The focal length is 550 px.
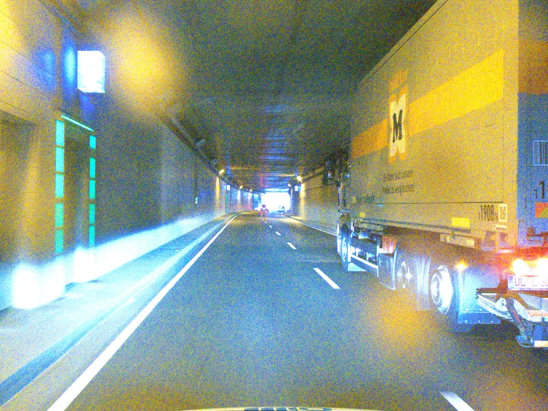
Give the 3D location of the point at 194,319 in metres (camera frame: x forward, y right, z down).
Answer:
(7.40, -1.07, 1.46)

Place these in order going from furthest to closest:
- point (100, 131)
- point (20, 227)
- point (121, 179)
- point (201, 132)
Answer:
point (201, 132) → point (121, 179) → point (100, 131) → point (20, 227)

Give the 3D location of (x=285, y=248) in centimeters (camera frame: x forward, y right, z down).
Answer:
(1927, 38, 142)

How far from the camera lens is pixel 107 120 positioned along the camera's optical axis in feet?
32.4

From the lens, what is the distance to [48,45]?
6963 millimetres

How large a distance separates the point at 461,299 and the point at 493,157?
1797 millimetres

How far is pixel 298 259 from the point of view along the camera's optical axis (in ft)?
50.9

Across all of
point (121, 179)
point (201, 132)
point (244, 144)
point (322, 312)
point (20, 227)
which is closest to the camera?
point (20, 227)

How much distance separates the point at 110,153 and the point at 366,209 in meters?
5.03

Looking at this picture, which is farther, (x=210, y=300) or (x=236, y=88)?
(x=236, y=88)

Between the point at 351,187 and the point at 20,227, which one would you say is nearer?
the point at 20,227

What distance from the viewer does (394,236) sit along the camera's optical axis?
374 inches

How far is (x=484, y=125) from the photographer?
5715 mm

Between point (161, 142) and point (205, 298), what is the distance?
8.58m

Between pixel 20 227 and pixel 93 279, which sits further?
pixel 93 279

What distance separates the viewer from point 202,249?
1810 centimetres

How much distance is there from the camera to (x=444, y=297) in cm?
689

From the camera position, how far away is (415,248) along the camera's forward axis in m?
7.94

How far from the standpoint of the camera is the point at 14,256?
6.06 meters

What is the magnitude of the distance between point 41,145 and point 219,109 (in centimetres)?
1211

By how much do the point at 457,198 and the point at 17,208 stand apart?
4946 mm

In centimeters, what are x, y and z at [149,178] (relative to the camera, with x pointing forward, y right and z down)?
(1444, -328, -68)

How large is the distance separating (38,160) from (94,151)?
2054mm
